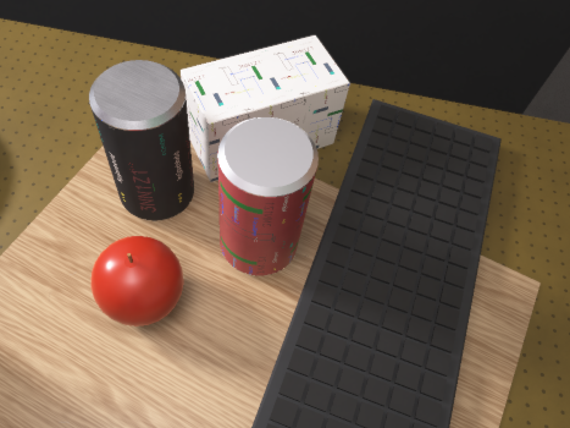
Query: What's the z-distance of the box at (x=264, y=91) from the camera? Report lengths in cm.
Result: Roughly 42.4 cm
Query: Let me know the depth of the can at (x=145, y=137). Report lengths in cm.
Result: Roughly 34.5 cm
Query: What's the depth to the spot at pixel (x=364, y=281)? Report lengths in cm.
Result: Roughly 40.6 cm
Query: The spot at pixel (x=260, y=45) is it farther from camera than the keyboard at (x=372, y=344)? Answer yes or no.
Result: Yes
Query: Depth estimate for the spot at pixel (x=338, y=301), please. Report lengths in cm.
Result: Roughly 39.5 cm
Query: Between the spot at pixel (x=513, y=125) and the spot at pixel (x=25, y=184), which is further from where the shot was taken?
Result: The spot at pixel (x=513, y=125)
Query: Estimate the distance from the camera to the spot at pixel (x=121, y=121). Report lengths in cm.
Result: Roughly 33.5 cm
